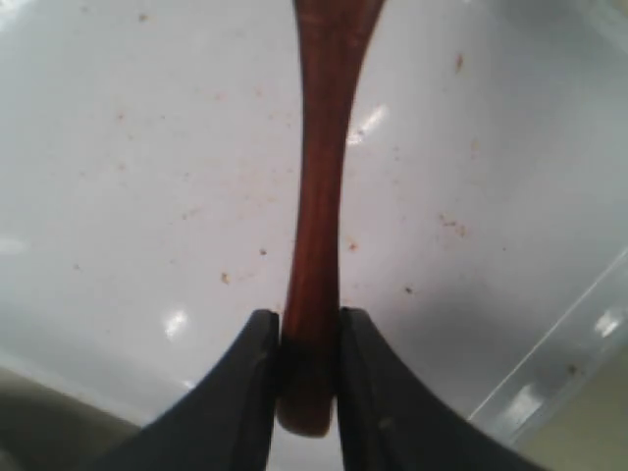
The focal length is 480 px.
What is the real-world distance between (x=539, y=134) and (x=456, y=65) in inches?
1.36

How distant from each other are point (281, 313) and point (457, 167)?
76 millimetres

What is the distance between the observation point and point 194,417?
7.1cm

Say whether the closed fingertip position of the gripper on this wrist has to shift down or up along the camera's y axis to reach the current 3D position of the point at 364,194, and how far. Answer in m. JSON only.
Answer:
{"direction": "up", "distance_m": 0.038}

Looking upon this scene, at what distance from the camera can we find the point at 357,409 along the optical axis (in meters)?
0.084

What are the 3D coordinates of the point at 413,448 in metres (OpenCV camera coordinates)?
(0.013, 0.031, 0.064)

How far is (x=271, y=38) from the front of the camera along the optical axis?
13.5cm

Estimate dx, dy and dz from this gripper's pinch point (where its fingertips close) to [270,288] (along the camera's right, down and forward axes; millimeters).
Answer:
(-14, -7, 43)

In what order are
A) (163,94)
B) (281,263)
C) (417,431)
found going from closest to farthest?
(417,431)
(163,94)
(281,263)

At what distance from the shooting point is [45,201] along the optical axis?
0.487 ft

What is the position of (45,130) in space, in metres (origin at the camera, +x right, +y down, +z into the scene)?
(-0.077, -0.025, 0.141)

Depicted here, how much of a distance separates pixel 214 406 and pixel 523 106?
12.2 cm

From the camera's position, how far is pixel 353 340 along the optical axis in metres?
0.098

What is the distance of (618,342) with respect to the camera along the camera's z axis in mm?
167

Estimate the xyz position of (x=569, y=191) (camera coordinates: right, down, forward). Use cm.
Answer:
(8.2, -0.7, 15.6)

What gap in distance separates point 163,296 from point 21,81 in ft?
0.251

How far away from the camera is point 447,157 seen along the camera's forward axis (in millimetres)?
150

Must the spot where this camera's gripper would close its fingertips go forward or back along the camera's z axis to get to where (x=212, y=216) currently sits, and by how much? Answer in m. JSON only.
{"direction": "forward", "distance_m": 0.032}

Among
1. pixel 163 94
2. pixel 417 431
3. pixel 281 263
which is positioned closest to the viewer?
pixel 417 431

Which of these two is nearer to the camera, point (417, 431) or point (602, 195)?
point (417, 431)

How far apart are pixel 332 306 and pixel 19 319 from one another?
0.391 feet

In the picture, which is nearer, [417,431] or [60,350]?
[417,431]

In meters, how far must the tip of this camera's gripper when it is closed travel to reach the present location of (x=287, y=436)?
0.085

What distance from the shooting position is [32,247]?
0.154 m

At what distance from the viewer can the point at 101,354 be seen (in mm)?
169

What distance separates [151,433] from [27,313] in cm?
12.0

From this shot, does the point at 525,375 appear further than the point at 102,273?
Yes
